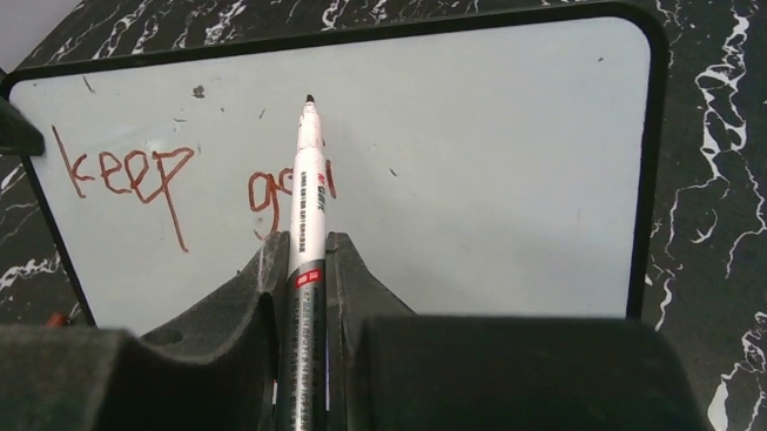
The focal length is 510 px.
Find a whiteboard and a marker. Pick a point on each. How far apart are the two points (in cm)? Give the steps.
Whiteboard: pixel (484, 115), depth ≈ 19.5 cm
Marker: pixel (301, 405), depth ≈ 9.6 cm
Offset in the image plane ≈ 9.4 cm
Depth offset = 19.5 - 9.6 = 9.9 cm
Total distance = √(offset in the image plane² + depth offset²) = √(9.4² + 9.9²) = 13.7 cm
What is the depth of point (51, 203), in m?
0.276
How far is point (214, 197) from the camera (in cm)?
24.6
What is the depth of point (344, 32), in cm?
19.9
